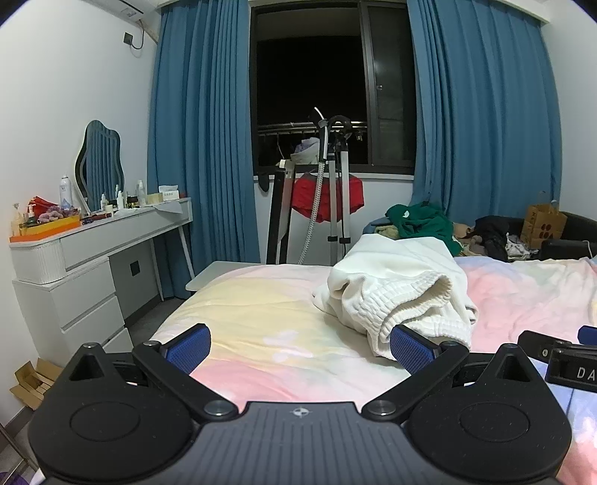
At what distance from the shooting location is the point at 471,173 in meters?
1.66

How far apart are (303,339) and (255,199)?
1.68 m

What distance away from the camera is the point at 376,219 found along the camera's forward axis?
5.712ft

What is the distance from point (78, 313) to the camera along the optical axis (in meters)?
0.84

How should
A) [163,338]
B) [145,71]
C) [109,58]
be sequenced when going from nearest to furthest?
[163,338], [109,58], [145,71]

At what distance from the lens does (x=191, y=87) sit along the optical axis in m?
1.75

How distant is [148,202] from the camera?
5.432ft

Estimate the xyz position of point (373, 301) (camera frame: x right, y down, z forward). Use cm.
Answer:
(9.4, 5.8, 36.9)

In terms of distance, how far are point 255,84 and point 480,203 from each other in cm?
194.1

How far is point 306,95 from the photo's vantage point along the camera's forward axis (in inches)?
78.81

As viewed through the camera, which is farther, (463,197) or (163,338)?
(463,197)

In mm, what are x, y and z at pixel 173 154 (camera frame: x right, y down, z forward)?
(-1013, -812, 1902)

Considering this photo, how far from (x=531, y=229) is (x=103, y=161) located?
2960 millimetres

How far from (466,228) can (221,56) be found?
85.03 inches

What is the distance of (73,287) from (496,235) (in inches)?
82.58

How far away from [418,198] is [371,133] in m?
0.58

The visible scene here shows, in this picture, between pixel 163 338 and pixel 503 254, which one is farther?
pixel 503 254

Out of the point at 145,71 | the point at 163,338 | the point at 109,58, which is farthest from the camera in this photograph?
the point at 145,71

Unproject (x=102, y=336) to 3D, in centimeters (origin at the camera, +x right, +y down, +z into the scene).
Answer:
(-89.1, 34.4, 96.9)

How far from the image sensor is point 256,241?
1999mm

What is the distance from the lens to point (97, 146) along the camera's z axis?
1.31m

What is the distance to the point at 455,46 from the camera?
1349 millimetres

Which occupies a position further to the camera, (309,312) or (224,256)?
(224,256)
